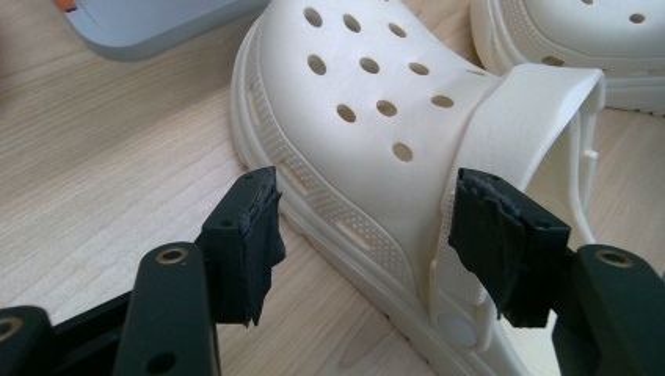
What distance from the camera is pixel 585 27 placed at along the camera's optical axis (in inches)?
7.89

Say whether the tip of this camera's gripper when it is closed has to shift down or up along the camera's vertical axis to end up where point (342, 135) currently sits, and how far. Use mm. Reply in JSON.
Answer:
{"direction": "up", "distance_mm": 27}

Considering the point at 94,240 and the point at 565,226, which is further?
the point at 94,240

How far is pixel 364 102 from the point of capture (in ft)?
0.451

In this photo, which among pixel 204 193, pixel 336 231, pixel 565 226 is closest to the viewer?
pixel 565 226

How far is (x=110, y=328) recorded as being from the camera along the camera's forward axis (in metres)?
0.065

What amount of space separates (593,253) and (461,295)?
4.3 centimetres

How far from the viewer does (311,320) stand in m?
0.168

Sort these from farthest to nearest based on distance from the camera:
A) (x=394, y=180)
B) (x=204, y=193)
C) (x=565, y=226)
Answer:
(x=204, y=193) → (x=394, y=180) → (x=565, y=226)

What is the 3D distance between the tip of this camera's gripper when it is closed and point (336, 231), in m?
0.043

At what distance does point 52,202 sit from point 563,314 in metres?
0.196

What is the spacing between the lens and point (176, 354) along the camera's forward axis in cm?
4.8

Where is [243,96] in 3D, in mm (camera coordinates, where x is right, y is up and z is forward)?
(-41, 43, 161)

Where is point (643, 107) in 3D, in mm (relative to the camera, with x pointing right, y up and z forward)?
(255, 65, 274)

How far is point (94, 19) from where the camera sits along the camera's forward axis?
174mm

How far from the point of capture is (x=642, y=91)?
0.256 metres

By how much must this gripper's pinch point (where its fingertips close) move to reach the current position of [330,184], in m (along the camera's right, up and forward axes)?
(-0.011, 0.008, 0.028)

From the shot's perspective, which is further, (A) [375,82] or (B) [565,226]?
(A) [375,82]

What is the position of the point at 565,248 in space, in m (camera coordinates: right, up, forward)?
(0.048, -0.012, 0.069)

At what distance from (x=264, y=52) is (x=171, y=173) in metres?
0.077

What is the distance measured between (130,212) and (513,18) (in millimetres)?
248

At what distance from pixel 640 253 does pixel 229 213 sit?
0.962 feet

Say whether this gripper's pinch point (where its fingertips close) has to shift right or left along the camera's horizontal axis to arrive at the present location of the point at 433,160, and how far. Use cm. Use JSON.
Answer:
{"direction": "right", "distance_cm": 2.6}

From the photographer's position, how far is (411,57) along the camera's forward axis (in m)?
0.147

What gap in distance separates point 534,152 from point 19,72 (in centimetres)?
22.9

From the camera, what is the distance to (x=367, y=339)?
0.172 metres

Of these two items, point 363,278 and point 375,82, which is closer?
point 375,82
